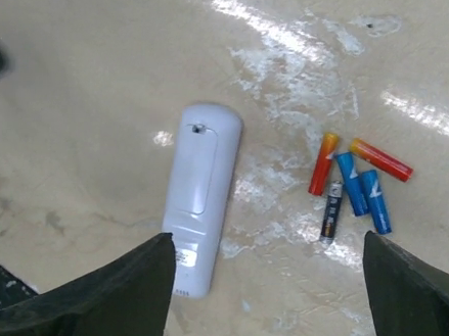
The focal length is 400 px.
<question>I want to know how far the remote control at column 201, row 197 is from the camera.
[1] 60.0 cm
[2] 28.6 cm</question>
<answer>[2] 28.6 cm</answer>
<question>how far is it the remote control at column 201, row 197 to the batteries at column 354, row 187
[1] 5.1 cm
[2] 21.7 cm
[3] 10.5 cm
[4] 2.5 cm</question>
<answer>[3] 10.5 cm</answer>
<question>Give me the depth of the batteries at column 354, row 187.
[1] 54.3 cm
[2] 25.7 cm
[3] 12.1 cm</question>
<answer>[2] 25.7 cm</answer>
<question>how about the spot at column 416, row 120, is it farther than 40 cm from the camera
[1] Yes
[2] No</question>
<answer>[2] No</answer>
<question>distance camera the spot at column 201, row 335
[1] 31.7 cm
[2] 150.2 cm
[3] 69.0 cm
[4] 327.1 cm</question>
<answer>[1] 31.7 cm</answer>
<question>Kindly provide the distance between the spot at column 201, row 335 and the spot at column 57, row 224.
[1] 30.6 cm
[2] 15.9 cm</question>
<answer>[2] 15.9 cm</answer>
<question>Find the depth of the spot at column 316, row 318.
[1] 7.3 cm
[2] 28.0 cm
[3] 14.3 cm</question>
<answer>[2] 28.0 cm</answer>
<question>Need depth of the spot at column 388, row 262 from the camera.
[1] 35.2 cm
[2] 62.5 cm
[3] 19.8 cm
[4] 11.1 cm</question>
<answer>[4] 11.1 cm</answer>
